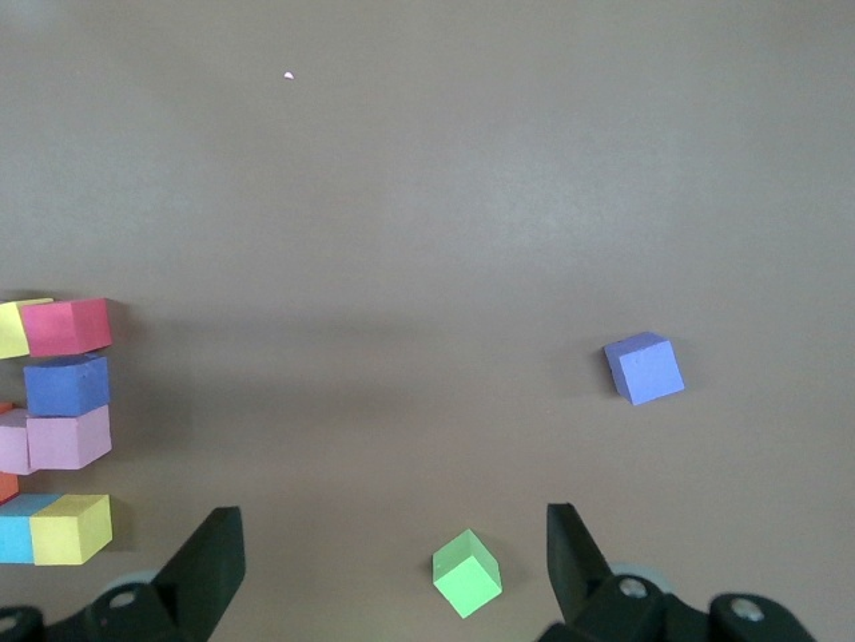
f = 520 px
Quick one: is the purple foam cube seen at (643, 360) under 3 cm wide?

no

